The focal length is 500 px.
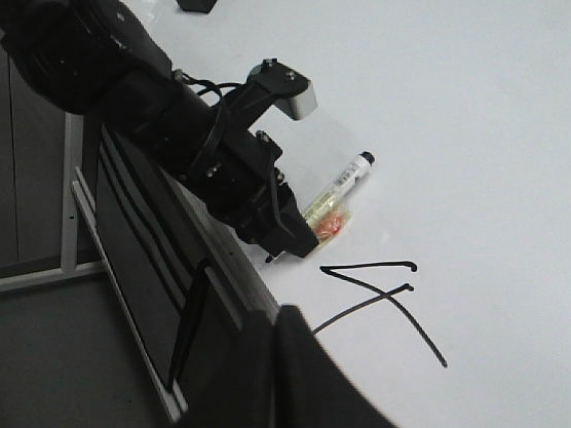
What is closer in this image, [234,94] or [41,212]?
[234,94]

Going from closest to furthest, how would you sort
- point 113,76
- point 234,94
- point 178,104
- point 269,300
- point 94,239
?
point 113,76 → point 178,104 → point 234,94 → point 269,300 → point 94,239

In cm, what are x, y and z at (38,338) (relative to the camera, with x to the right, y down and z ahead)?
(-61.8, 31.1, 126.0)

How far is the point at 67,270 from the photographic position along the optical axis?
52.37 inches

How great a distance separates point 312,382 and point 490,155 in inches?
14.91

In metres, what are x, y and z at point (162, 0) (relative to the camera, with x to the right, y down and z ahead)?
(-0.170, -0.296, 0.695)

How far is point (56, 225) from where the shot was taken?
123.3 cm

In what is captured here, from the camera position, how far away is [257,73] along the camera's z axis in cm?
35.7

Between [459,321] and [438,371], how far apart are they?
39 mm

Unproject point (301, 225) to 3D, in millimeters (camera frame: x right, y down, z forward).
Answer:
(13, 9, 402)

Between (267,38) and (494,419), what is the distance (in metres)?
0.45

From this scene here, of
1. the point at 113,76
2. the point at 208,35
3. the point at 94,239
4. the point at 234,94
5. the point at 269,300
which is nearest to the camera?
the point at 113,76

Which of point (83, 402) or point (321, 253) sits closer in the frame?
point (321, 253)

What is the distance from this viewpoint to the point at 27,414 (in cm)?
114.4

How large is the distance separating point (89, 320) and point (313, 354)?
1.33 metres

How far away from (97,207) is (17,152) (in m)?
0.25

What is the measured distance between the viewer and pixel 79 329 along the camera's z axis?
50.15 inches

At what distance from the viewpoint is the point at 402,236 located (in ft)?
1.36

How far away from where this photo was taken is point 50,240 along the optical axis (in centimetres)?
125.9

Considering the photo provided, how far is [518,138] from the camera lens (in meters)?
0.41

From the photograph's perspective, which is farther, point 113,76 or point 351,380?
point 351,380

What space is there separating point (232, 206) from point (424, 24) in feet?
0.94

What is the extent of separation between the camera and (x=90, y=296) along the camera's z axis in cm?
133.1
